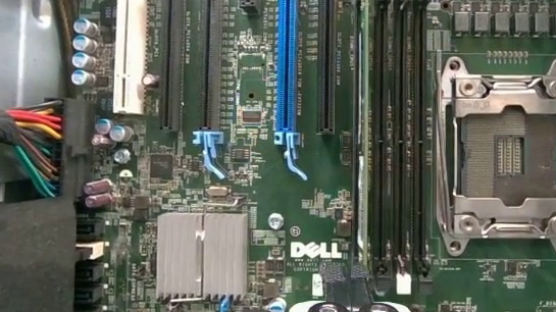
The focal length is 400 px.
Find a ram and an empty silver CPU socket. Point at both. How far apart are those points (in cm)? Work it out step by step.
Ram: at (359, 124), depth ≈ 20.1 cm
Empty silver CPU socket: at (507, 148), depth ≈ 21.0 cm
Gap in the image plane ≈ 7.9 cm
Depth gap = 21.0 - 20.1 = 0.9 cm
Distance = sqrt(gap in the image plane^2 + depth gap^2) = sqrt(7.9^2 + 0.9^2) = 8.0 cm
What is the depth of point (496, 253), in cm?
21.0
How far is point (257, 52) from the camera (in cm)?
21.7
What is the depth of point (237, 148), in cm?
21.5
